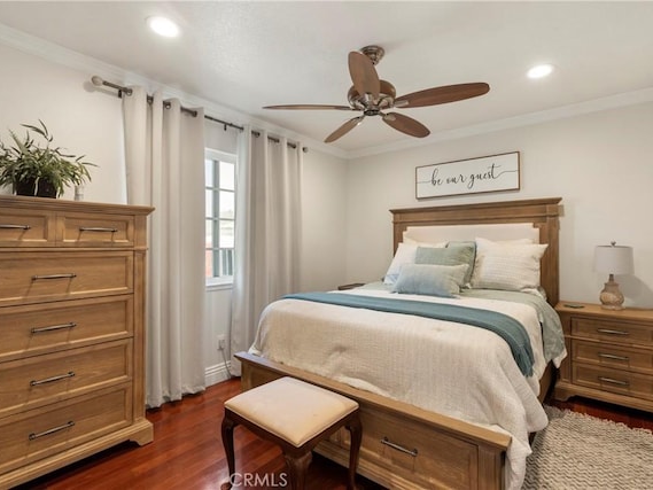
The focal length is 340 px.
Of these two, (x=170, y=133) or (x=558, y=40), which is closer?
(x=558, y=40)

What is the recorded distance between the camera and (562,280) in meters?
3.04

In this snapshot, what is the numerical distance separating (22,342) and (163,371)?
1.11 metres

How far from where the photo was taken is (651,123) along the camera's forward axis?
267 cm

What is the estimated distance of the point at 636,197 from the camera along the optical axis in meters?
2.72

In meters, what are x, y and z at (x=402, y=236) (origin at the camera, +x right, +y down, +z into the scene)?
(0.90, -0.10, 4.00)

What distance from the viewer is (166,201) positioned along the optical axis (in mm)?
2737

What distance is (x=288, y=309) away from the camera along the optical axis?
2.32 m

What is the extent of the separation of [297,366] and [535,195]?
2.73 meters

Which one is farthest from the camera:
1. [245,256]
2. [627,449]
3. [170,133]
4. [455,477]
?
[245,256]

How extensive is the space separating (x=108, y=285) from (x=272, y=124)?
2.25 metres

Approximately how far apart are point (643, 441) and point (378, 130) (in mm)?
3278

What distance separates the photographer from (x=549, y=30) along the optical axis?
6.40 ft

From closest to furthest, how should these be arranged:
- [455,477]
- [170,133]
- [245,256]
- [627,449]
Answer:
[455,477], [627,449], [170,133], [245,256]

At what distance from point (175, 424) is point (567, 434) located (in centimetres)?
260

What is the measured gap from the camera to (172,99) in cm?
275

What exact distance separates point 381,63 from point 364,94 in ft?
1.97

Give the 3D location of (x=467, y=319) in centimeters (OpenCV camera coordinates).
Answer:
(72, 38, 172)

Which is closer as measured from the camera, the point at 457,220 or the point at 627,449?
the point at 627,449

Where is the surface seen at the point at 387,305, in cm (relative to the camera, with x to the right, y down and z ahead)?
(38, 38, 210)

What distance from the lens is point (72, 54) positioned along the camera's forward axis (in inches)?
90.8

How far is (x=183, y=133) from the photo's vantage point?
114 inches

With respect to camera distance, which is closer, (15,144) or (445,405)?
(445,405)
